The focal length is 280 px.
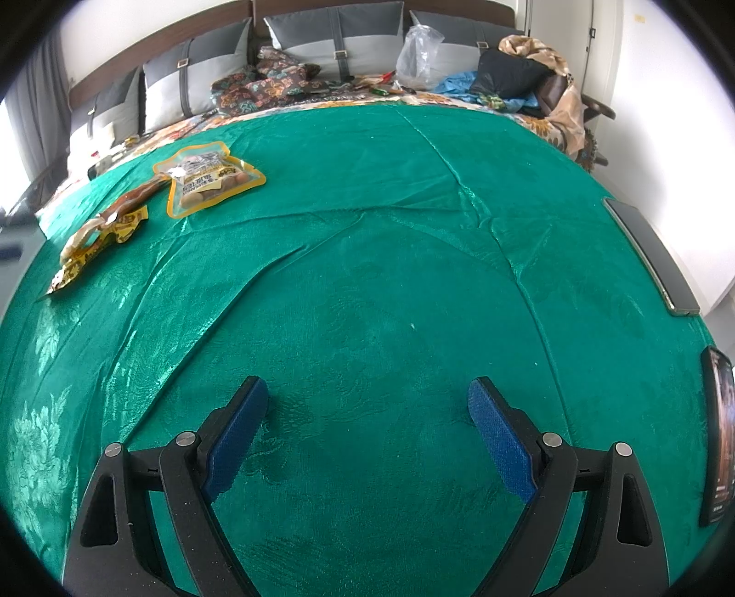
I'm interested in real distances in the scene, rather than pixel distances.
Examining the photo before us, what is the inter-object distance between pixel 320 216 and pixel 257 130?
291 mm

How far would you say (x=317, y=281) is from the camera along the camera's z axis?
161 mm

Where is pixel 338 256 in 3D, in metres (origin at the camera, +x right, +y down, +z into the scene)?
(-0.015, -0.031, 0.172)

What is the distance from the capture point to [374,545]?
81 mm

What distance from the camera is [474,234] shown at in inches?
7.27

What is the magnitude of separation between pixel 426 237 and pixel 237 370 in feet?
0.462

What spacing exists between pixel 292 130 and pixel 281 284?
0.985 ft

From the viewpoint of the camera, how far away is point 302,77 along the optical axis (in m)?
0.665

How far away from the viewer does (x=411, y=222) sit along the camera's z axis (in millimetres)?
192

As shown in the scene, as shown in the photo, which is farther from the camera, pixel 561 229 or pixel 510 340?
pixel 561 229

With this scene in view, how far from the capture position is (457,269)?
0.540ft

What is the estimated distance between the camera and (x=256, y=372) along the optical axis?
0.127 metres

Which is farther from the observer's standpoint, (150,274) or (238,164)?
(238,164)

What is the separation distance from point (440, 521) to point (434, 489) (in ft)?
0.048

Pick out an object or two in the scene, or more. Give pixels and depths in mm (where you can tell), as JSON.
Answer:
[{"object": "yellow bag", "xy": [99, 241]}, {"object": "yellow-edged pouch", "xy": [212, 182], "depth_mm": 212}, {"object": "phone", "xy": [719, 436]}]

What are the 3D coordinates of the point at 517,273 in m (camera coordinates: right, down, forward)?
(0.099, -0.021, 0.162)

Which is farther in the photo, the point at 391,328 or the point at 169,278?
the point at 169,278

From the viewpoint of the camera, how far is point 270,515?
0.087 m
